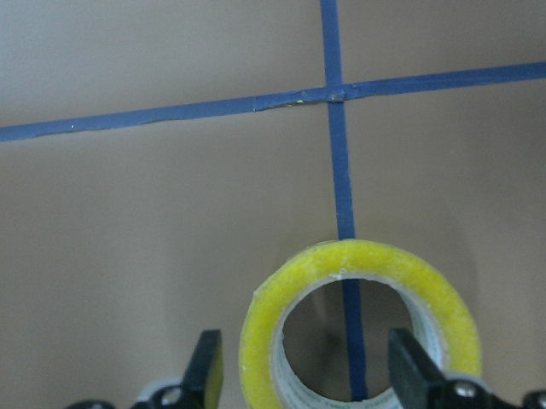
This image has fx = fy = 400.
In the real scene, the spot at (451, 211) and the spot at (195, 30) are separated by 19.3 cm, point to point.
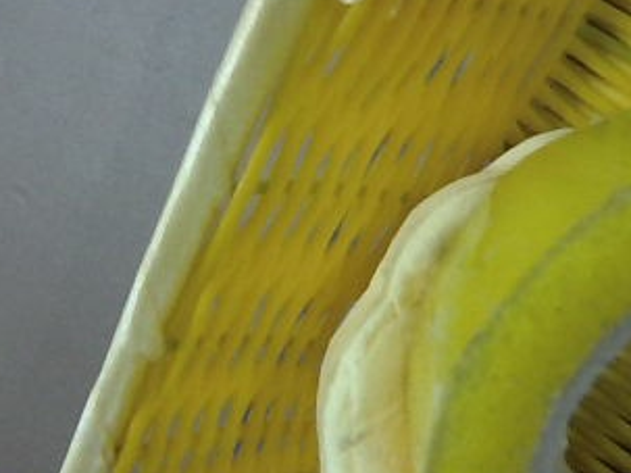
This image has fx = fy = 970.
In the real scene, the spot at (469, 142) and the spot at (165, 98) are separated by 9.3 cm, point to point.
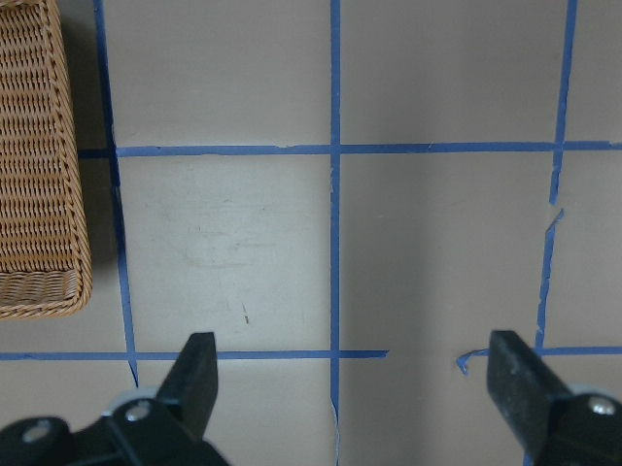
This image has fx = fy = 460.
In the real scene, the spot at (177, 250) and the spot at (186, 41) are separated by 22.3 cm, point to point.
